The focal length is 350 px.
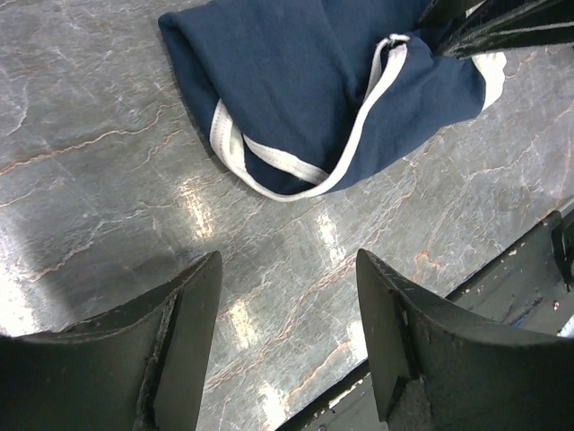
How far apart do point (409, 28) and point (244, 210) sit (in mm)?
155

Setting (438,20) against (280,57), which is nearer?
(280,57)

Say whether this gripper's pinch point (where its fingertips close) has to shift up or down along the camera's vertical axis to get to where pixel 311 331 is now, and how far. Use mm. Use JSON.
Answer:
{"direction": "down", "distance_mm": 43}

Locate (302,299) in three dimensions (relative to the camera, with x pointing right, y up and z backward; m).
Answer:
(0.006, -0.044, -0.186)

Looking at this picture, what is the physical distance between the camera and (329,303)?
19.6 centimetres

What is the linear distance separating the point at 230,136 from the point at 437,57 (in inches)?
5.35

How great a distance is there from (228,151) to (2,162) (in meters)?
0.080

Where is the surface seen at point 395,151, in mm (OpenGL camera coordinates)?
(60, 38, -203)

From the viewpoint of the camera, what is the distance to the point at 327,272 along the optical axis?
19.4 centimetres

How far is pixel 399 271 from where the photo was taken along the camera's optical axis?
226 millimetres

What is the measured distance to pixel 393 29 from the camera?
20.5 cm

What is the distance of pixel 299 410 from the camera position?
18.7 centimetres

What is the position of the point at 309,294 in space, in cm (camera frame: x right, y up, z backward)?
(1.0, -4.1, -18.8)

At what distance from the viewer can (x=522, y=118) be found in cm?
30.7

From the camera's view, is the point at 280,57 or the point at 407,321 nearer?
the point at 407,321

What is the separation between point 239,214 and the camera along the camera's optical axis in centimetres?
16.5

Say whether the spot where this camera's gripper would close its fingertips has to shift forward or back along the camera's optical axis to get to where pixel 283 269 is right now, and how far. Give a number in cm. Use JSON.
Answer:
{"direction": "forward", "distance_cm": 3.0}

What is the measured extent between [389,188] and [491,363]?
178mm

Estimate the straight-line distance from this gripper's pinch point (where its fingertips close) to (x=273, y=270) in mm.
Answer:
29

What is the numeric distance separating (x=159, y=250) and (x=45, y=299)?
0.043 metres

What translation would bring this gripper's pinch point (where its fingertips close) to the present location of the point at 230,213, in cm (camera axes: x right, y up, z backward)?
(-2.7, 2.0, -1.4)

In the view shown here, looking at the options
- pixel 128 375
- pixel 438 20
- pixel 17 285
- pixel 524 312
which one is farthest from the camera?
pixel 524 312

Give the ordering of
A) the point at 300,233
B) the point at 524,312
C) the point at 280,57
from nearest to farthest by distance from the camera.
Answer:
the point at 280,57 < the point at 300,233 < the point at 524,312

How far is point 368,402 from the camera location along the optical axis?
0.696ft

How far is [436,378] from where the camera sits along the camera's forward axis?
0.066 metres

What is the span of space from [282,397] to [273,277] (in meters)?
0.064

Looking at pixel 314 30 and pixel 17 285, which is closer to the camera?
pixel 17 285
